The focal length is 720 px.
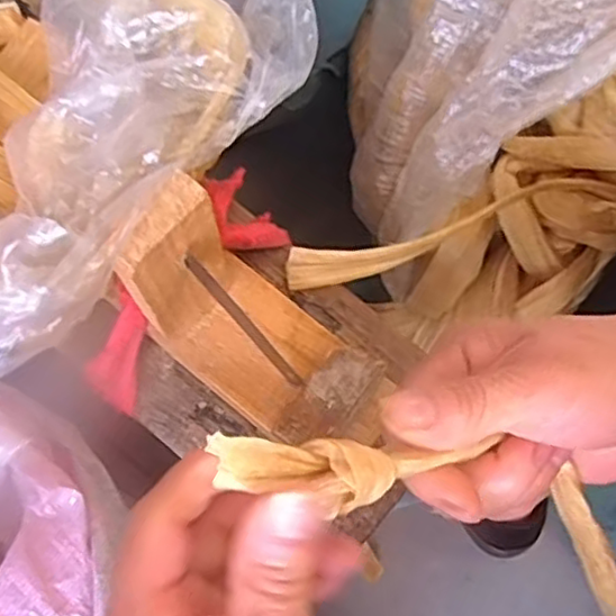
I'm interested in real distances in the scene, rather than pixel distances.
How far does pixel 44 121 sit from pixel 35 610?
21.3cm

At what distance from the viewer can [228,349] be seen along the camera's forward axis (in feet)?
1.180

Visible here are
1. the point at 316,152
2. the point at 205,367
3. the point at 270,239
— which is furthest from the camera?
the point at 316,152

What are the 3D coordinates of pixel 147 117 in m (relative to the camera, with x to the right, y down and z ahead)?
(-0.064, -0.074, 0.290)

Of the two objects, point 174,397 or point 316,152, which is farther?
point 316,152

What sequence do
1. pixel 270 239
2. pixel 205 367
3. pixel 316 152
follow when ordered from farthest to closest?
pixel 316 152 > pixel 270 239 > pixel 205 367

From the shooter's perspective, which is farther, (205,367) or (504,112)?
(504,112)

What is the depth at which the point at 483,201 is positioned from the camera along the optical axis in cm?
47.0

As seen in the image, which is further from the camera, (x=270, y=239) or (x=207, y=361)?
(x=270, y=239)

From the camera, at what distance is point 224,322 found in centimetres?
36.4

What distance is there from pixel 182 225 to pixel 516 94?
21.5 cm

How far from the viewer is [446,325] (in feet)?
1.677

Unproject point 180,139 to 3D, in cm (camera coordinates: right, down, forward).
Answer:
(-5.1, -6.6, 29.1)

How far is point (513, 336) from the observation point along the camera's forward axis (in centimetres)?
25.7

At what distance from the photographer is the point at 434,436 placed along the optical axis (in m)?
0.236

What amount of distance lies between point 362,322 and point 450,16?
18.3 cm

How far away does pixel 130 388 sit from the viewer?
14.44 inches

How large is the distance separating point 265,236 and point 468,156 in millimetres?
122

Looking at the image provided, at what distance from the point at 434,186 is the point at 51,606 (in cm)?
30.3

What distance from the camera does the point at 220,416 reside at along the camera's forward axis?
1.211 feet

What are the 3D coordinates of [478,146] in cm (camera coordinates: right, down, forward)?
(9.2, -8.6, 41.2)

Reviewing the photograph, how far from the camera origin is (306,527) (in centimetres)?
19.5

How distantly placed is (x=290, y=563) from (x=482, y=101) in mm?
293
